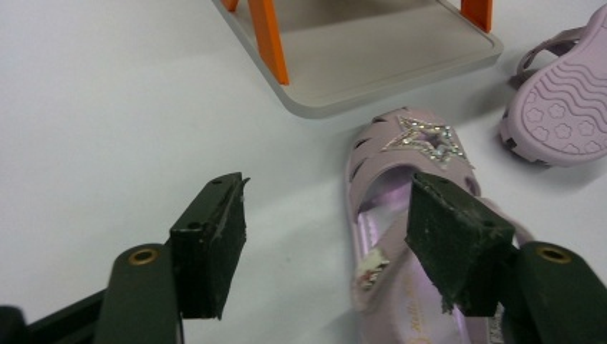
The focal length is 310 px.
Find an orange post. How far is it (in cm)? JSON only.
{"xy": [478, 15], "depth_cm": 31.7}
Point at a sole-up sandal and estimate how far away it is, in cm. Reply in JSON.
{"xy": [553, 125], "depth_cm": 21.0}
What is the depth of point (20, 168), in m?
0.178
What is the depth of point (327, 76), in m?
0.247
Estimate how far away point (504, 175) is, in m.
0.226
